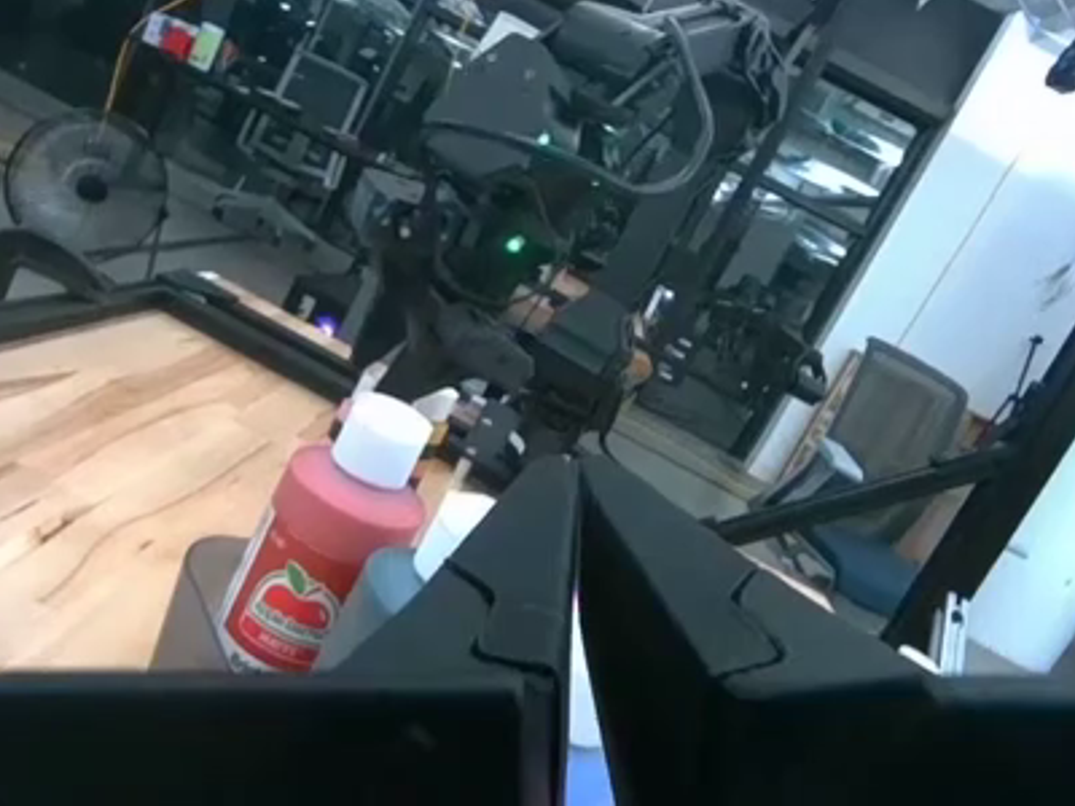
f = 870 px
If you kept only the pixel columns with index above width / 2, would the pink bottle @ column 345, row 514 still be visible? No
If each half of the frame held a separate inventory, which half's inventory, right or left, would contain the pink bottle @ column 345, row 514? Left
